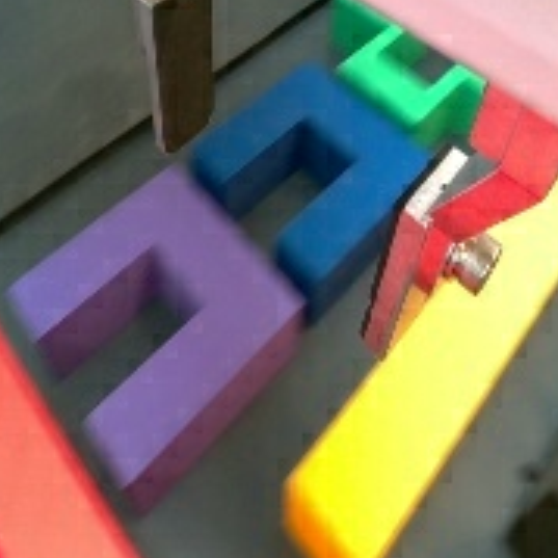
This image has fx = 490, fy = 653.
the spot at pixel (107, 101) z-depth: 0.31 metres
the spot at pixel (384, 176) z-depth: 0.28 metres
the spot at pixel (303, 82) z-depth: 0.31 metres
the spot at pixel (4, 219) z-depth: 0.28 metres
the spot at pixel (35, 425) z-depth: 0.16 metres
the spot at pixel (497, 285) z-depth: 0.23 metres
